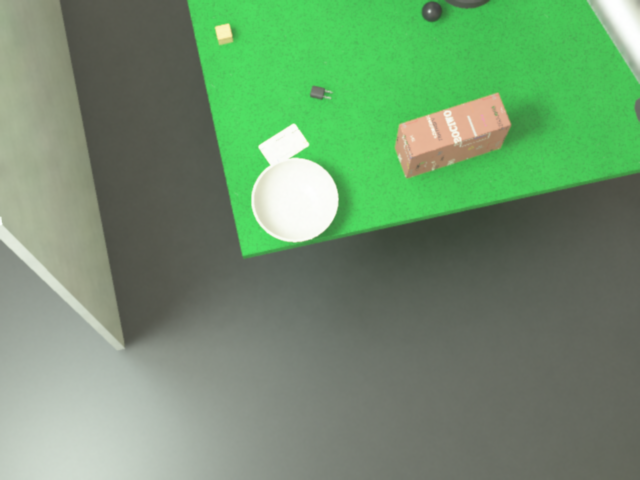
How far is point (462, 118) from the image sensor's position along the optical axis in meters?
2.30

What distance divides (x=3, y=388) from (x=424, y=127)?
1301 mm

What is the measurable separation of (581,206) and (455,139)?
0.89 metres

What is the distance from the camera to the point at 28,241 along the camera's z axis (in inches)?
78.99

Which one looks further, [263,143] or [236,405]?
[236,405]

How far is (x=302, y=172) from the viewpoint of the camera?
2401 millimetres

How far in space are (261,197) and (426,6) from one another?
51.5 cm

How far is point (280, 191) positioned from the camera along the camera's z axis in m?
2.41

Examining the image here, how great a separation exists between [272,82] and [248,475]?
0.99 metres

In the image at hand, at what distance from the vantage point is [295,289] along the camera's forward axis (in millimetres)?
3022

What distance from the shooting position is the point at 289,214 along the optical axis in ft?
7.87

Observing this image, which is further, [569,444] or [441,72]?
[569,444]

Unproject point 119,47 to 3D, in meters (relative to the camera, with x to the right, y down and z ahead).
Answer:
(-0.520, -0.499, 3.174)

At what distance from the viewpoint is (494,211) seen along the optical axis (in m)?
3.07

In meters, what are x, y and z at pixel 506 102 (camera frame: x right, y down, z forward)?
(0.375, -0.276, 2.460)

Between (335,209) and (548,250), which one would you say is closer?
(335,209)

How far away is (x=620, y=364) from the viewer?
2979 millimetres
